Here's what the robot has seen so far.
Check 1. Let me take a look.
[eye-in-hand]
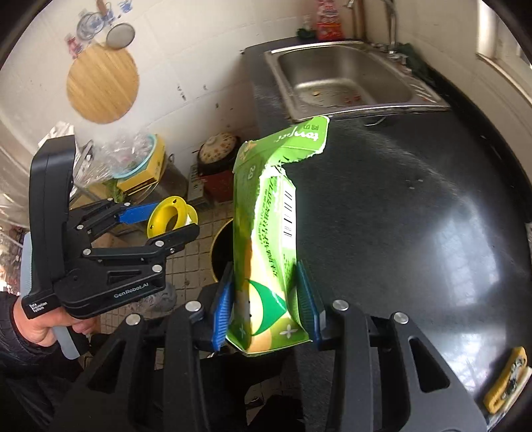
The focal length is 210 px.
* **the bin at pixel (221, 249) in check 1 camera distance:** 24.7 inches.
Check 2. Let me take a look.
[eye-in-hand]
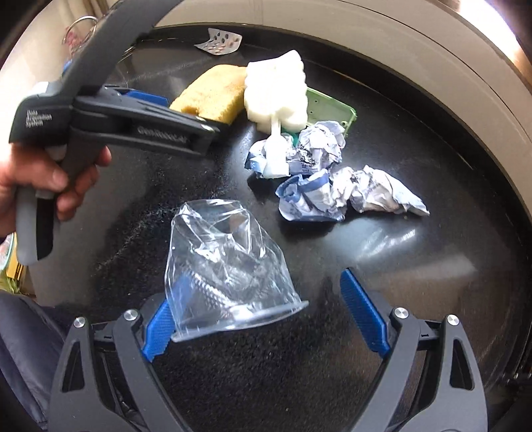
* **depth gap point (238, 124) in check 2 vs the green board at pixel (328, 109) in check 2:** 1.3 inches.
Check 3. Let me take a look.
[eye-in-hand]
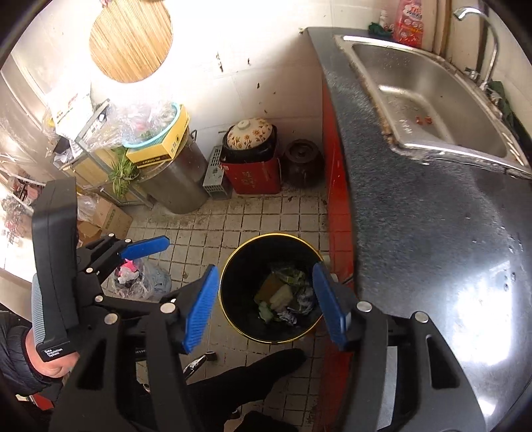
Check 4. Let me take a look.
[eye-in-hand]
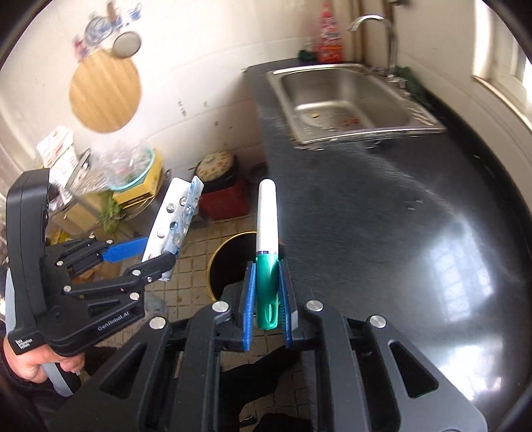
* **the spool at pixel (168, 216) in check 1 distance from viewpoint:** 7.8 inches.
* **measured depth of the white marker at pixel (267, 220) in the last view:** 5.4 inches.
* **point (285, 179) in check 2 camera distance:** 6.2 inches.
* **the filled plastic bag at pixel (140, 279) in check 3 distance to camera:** 31.7 inches.
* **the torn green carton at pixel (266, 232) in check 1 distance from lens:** 3.9 inches.
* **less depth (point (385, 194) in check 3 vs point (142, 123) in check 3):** Point (385, 194) in check 3.
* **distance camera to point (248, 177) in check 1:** 4.2 inches.
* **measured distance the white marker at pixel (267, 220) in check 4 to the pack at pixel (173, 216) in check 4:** 4.9 inches.
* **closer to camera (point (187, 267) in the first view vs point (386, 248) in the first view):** Point (386, 248) in the first view.
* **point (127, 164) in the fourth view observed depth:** 32.0 inches.
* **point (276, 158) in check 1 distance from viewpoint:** 3.9 inches.
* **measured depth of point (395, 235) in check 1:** 8.5 inches.
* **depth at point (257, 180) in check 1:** 3.9 inches.
